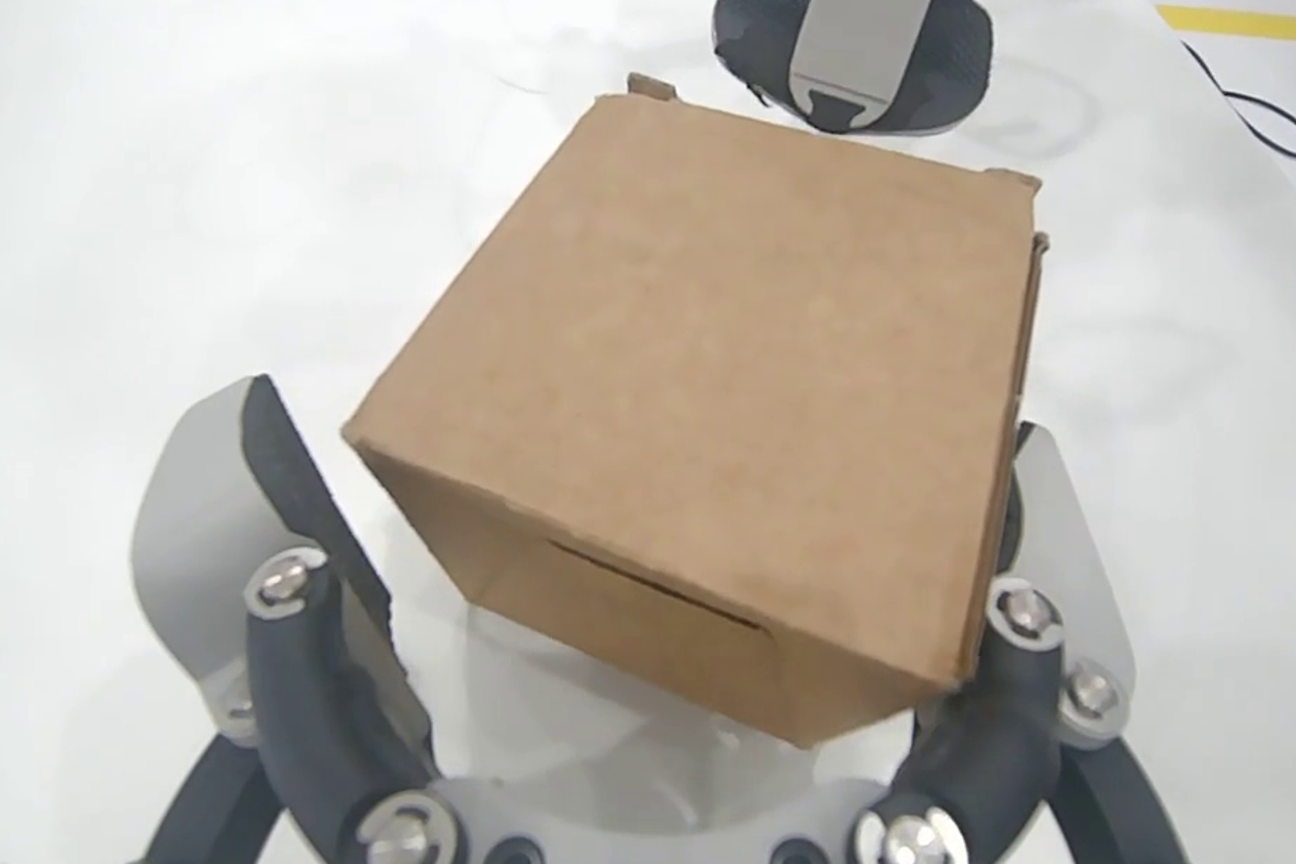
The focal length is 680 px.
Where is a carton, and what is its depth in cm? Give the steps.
Pixel: (722, 377)
Edge pixels: (413, 334), (1008, 485)
Apparent span = sqrt((1008 - 413)**2 + (485 - 334)**2) = 614 px
Physical span ~ 8.5 cm
Distance = focal length * physical span / apparent span = 680 * 8.5 / 614 = 9.4 cm
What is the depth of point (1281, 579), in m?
0.167
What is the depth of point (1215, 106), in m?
0.279
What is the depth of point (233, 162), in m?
0.228
